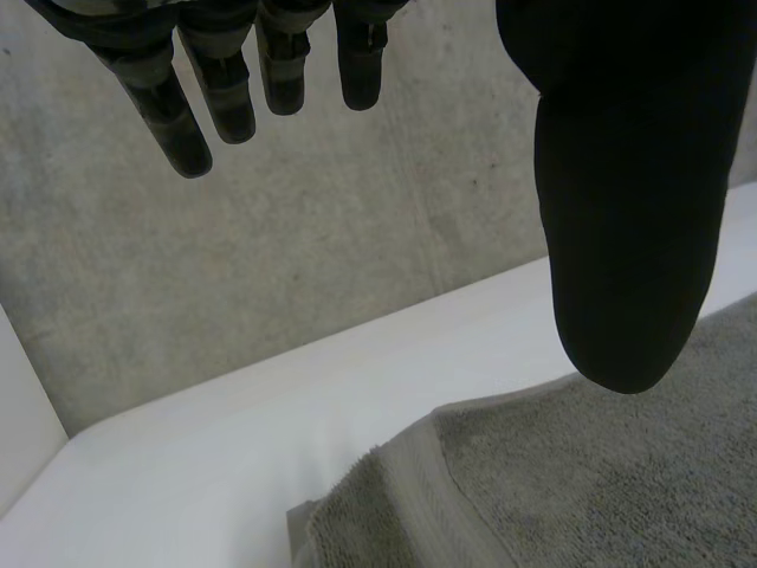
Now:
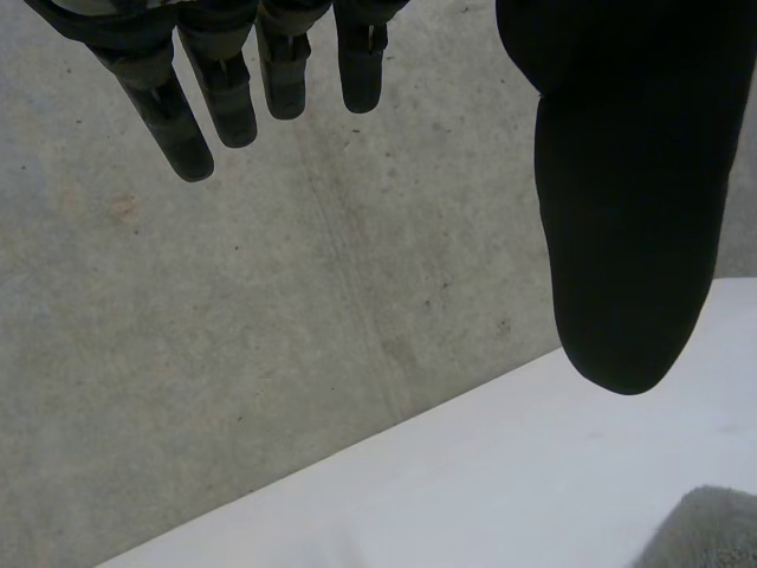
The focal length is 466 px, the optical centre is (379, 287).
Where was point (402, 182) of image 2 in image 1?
[458, 58]
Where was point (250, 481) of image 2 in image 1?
[303, 335]
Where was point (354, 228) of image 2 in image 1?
[408, 102]
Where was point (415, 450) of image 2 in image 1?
[458, 310]
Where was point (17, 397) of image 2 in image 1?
[100, 240]
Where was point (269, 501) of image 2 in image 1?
[321, 349]
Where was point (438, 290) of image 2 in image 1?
[485, 170]
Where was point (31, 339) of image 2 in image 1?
[110, 188]
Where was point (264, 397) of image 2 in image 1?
[318, 259]
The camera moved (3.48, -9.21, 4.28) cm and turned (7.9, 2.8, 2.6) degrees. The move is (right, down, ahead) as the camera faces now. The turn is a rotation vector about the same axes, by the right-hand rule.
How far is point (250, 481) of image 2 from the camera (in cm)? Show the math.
In image 1: (303, 335)
Lens distortion: small
With the camera's turn undone = (303, 335) rotated by (-7.9, -2.8, -2.6) degrees = (281, 406)
Disparity in y = 406 - 481 = -75 px
Pixels from centre = 406 - 287 = 119 px
Depth = (focal length * move down - pixels from centre * move ahead) / disparity = (466 * (-9.21) - 119 * 4.28) / (-75) = (-4291.86 - 509.32) / (-75) = -4801.18 / (-75) = 64.0 cm
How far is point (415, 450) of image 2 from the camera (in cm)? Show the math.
In image 1: (458, 310)
Lens distortion: small
With the camera's turn undone = (458, 310) rotated by (-7.9, -2.8, -2.6) degrees = (438, 372)
Disparity in y = 372 - 450 = -78 px
Pixels from centre = 372 - 287 = 85 px
Depth = (focal length * move down - pixels from centre * move ahead) / disparity = (466 * (-9.21) - 85 * 4.28) / (-78) = (-4291.86 - 363.8) / (-78) = -4655.66 / (-78) = 59.7 cm
